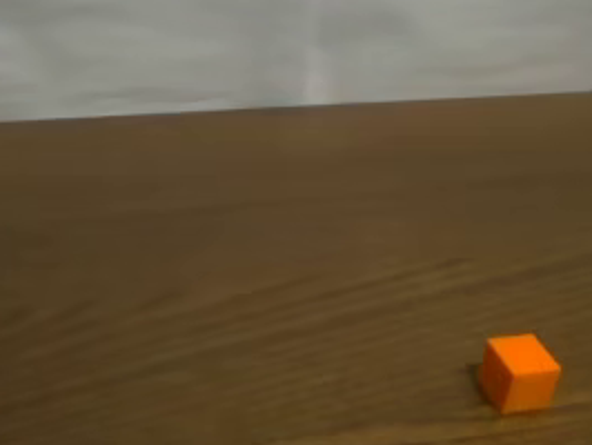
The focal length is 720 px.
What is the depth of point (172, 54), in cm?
63.4
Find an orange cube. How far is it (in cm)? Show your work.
Location: (519, 372)
Opposite edges: (477, 374), (559, 374)
Size in pixels = 559 - 477 = 82 px
Physical size ≈ 3.8 cm
Distance from the camera = focal length · physical size / size in pixels = 720 · 3.8 / 82 = 33.4 cm
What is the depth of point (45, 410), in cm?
33.7
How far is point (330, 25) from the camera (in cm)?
65.6
